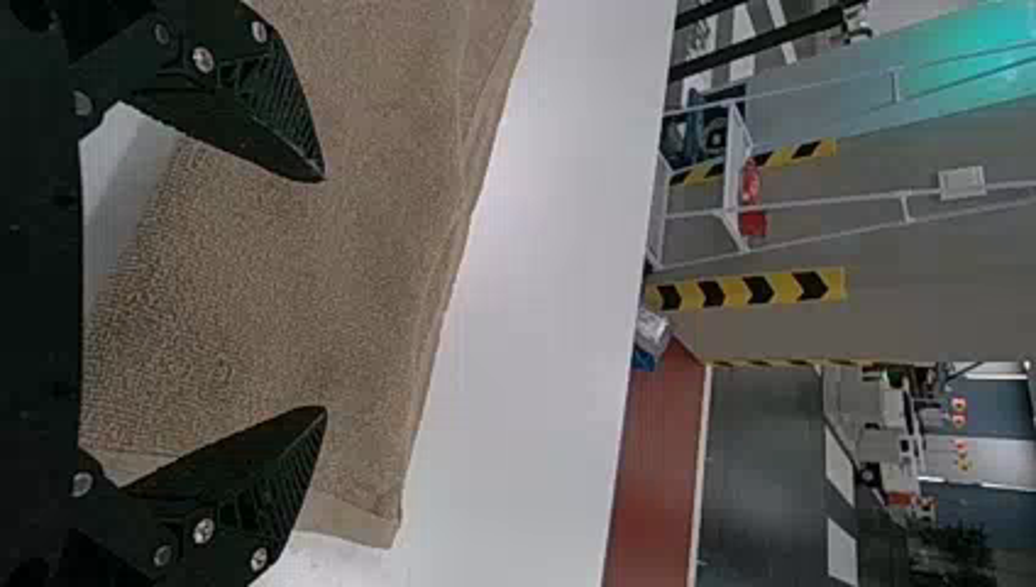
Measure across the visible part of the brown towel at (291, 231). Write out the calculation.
Real size ≈ 15.6 cm
Endpoints: (158, 197), (454, 274)
Size in the image = √((454 − 158)² + (274 − 197)²) = 306 px
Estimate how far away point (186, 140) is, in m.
0.214
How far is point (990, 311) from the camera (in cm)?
186.8
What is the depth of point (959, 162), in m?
1.878
